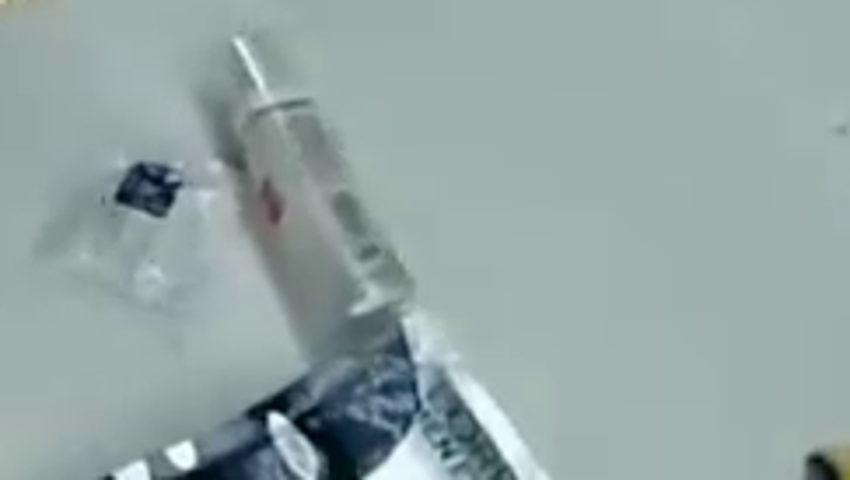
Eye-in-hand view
<question>Does the white squeeze tube at pixel x=334, y=264 surpass 2cm in width?
a. No
b. Yes</question>
<answer>b</answer>
